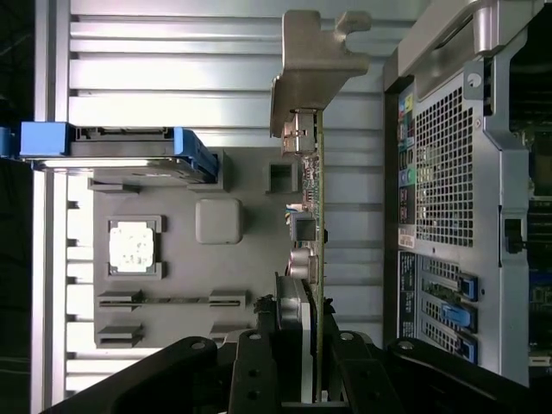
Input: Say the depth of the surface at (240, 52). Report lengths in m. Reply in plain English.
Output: From the lens, the surface at (240, 52) is about 0.360 meters away.
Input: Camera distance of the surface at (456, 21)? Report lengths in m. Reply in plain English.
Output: The photo places the surface at (456, 21) at a depth of 0.218 meters.
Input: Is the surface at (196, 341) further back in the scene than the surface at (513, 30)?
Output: No.
